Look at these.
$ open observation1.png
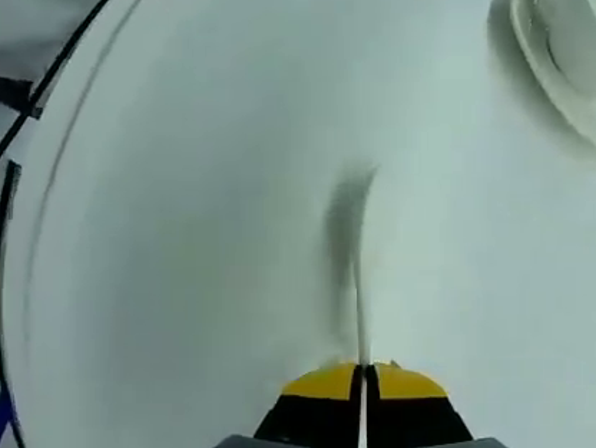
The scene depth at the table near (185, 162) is 14.7 centimeters.
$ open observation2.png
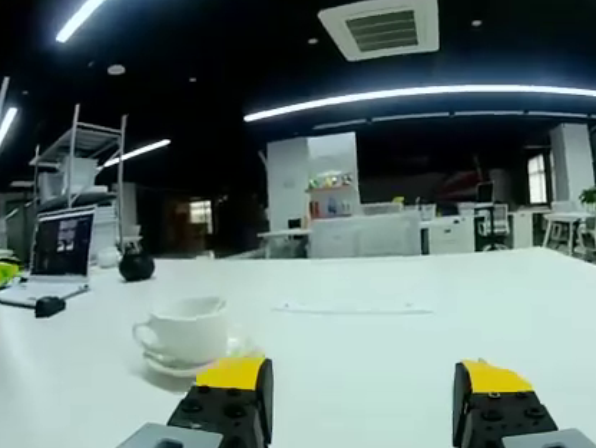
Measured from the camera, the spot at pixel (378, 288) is 63.0 centimeters away.
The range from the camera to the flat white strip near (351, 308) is 52.1 centimeters.
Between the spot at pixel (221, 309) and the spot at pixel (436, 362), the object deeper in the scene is the spot at pixel (221, 309).
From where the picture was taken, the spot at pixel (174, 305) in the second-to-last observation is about 14.5 centimeters away.
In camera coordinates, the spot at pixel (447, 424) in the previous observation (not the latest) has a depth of 6.0 centimeters.
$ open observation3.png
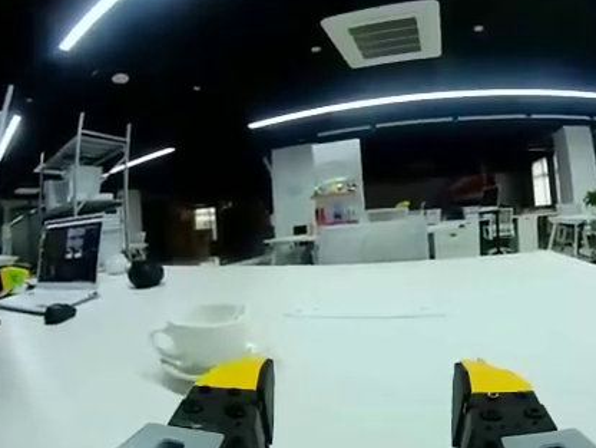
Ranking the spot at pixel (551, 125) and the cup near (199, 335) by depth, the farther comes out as the spot at pixel (551, 125).
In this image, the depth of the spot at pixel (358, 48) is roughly 237.7 centimeters.
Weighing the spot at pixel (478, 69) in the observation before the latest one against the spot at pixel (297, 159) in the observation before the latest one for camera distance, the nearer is the spot at pixel (478, 69) in the observation before the latest one.
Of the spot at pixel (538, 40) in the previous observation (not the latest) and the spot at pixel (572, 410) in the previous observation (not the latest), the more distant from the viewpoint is the spot at pixel (538, 40) in the previous observation (not the latest).
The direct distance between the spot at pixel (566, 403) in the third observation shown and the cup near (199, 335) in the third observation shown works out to 35.8 centimeters.
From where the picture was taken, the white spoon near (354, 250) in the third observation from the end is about 14.3 centimeters away.
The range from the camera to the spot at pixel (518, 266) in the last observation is 66.2 centimeters.
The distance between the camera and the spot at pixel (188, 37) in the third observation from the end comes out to 15.0 centimeters.
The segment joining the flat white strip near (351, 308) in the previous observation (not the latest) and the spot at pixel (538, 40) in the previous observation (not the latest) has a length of 328.1 centimeters.
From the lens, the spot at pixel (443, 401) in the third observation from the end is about 7.0 centimeters away.
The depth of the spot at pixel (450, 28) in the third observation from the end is 14.7 centimeters.
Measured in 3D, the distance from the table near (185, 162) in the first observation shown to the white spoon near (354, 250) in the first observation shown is 9.6 centimeters.
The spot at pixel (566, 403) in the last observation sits 14.0 centimeters from the camera.
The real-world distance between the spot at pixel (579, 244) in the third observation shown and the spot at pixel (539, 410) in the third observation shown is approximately 419.8 centimeters.
